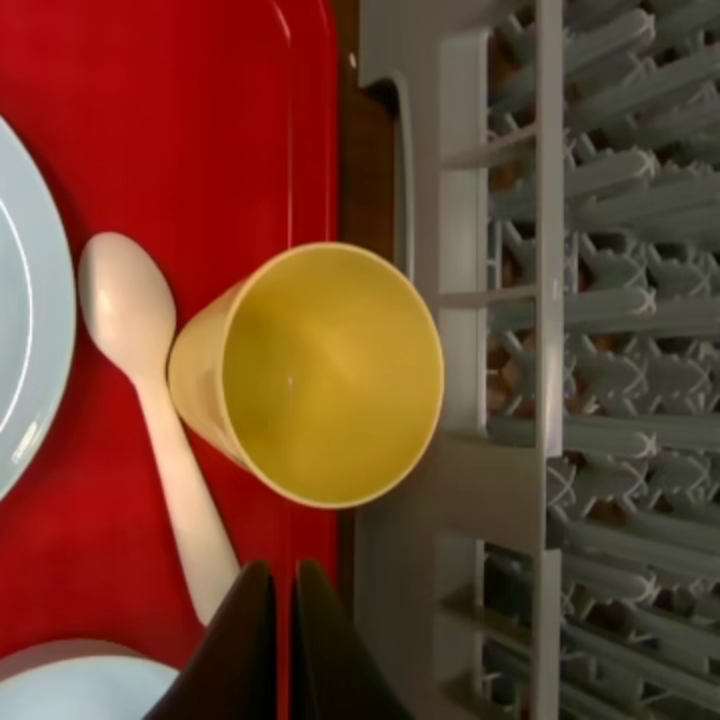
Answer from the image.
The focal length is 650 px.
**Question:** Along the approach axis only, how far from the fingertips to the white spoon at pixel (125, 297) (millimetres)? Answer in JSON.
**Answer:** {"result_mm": 150}

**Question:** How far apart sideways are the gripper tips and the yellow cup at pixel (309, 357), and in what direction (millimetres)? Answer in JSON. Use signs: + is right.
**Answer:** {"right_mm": 8}

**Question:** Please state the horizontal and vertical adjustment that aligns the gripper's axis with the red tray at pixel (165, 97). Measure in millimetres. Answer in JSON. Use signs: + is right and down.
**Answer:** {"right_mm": -48, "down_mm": -54}

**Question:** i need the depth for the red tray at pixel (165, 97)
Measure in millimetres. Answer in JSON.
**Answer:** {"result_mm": 253}

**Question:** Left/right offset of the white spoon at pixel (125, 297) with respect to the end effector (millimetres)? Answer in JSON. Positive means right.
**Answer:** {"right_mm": -59}

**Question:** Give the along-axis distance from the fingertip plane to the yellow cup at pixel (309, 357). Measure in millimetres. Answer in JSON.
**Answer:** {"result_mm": 159}

